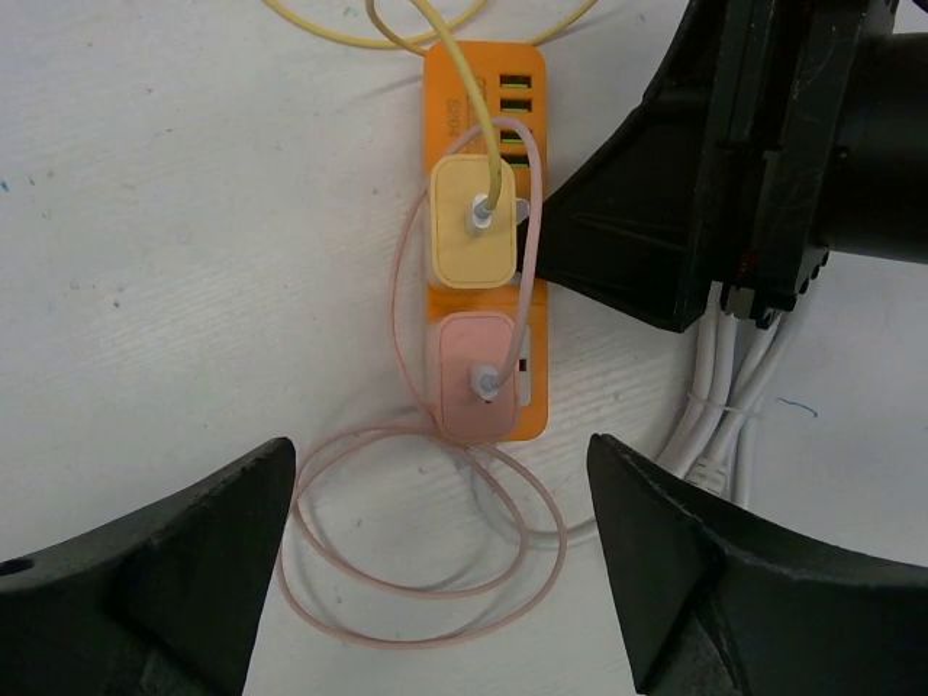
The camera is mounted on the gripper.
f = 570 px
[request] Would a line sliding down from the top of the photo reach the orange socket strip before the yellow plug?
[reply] yes
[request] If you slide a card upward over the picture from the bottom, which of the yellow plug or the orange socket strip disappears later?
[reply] the orange socket strip
